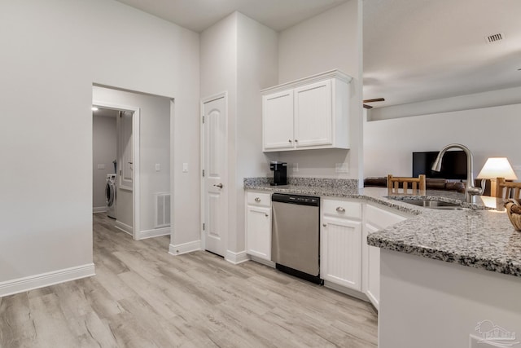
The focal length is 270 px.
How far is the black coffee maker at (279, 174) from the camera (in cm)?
346.5
